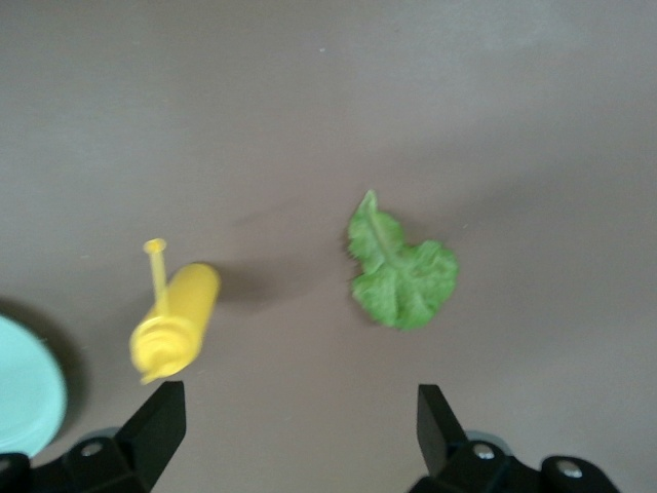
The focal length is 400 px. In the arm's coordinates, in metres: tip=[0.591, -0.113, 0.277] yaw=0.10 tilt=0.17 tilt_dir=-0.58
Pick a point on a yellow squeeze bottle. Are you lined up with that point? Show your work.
Yellow squeeze bottle: at (167, 339)
Going straight down, the gripper lands at: (283, 246)
Offset right in the picture ≈ -0.090 m
Offset up in the picture ≈ -0.032 m
Picture right, in the arm's axes = (cos(yaw), sin(yaw)) = (cos(0.10), sin(0.10)) = (0.995, 0.100)
Picture up, in the arm's axes = (-sin(yaw), cos(yaw)) = (-0.100, 0.995)
Move = offset right × picture right + offset up × picture up = -0.090 × (0.995, 0.100) + (-0.032) × (-0.100, 0.995) = (-0.086, -0.041) m
New position = tip + move = (0.591, -0.113) + (-0.086, -0.041) = (0.505, -0.154) m
Distance to move = √((-0.086)² + (-0.041)²) = 0.095 m
Lined up (within 0.02 m)? 0.095 ≥ 0.02, so no
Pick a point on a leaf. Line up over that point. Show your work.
Leaf: at (404, 282)
Going straight down, the gripper lands at: (283, 246)
Offset right in the picture ≈ 0.136 m
Offset up in the picture ≈ -0.047 m
Picture right, in the arm's axes = (cos(yaw), sin(yaw)) = (cos(0.10), sin(0.10)) = (0.995, 0.100)
Picture up, in the arm's axes = (-sin(yaw), cos(yaw)) = (-0.100, 0.995)
Move = offset right × picture right + offset up × picture up = 0.136 × (0.995, 0.100) + (-0.047) × (-0.100, 0.995) = (0.140, -0.033) m
New position = tip + move = (0.591, -0.113) + (0.140, -0.033) = (0.731, -0.146) m
Distance to move = √(0.140² + (-0.033)²) = 0.144 m
Lined up to begin with (within 0.02 m)? 0.144 ≥ 0.02, so no
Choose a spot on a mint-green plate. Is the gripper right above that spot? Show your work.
Mint-green plate: at (33, 385)
Going straight down, the gripper lands at: (283, 246)
Offset right in the picture ≈ -0.275 m
Offset up in the picture ≈ -0.141 m
Picture right, in the arm's axes = (cos(yaw), sin(yaw)) = (cos(0.10), sin(0.10)) = (0.995, 0.100)
Picture up, in the arm's axes = (-sin(yaw), cos(yaw)) = (-0.100, 0.995)
Move = offset right × picture right + offset up × picture up = -0.275 × (0.995, 0.100) + (-0.141) × (-0.100, 0.995) = (-0.260, -0.168) m
New position = tip + move = (0.591, -0.113) + (-0.260, -0.168) = (0.331, -0.281) m
Distance to move = √((-0.260)² + (-0.168)²) = 0.310 m
Lined up (within 0.02 m)? 0.310 ≥ 0.02, so no
